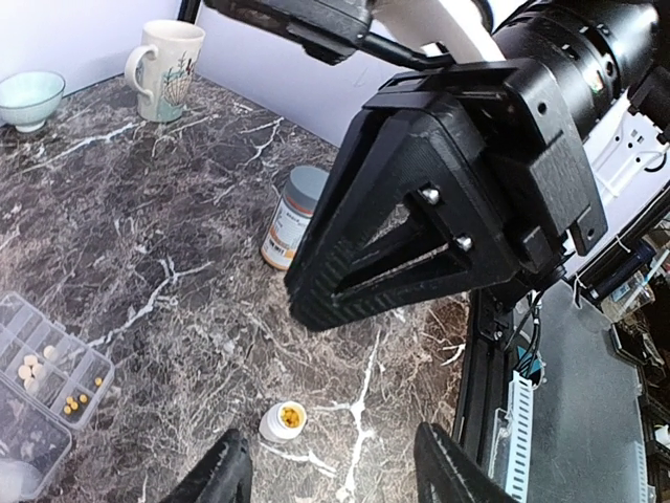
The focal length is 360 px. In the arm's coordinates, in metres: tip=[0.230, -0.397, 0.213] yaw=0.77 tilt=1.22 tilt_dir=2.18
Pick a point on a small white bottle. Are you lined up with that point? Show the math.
Small white bottle: at (283, 423)
Where the gripper would land if it went straight down: (231, 494)
Gap right in the image ≈ 0.026 m
Gap up in the image ≈ 0.053 m
Image right, in the arm's axes = (cos(yaw), sin(yaw)) = (cos(0.77), sin(0.77)) = (0.718, 0.696)
Image up, in the arm's axes = (-sin(yaw), cos(yaw)) = (-0.696, 0.718)
Move = gap right · image right + gap up · image up = 0.026 · (0.718, 0.696) + 0.053 · (-0.696, 0.718) = (-0.018, 0.056) m
New position = tip + move = (0.230, -0.397) + (-0.018, 0.056) = (0.212, -0.341) m
Distance to move = √((-0.018)² + 0.056²) = 0.059 m
Lined up (within 0.02 m)? 0.059 ≥ 0.02, so no
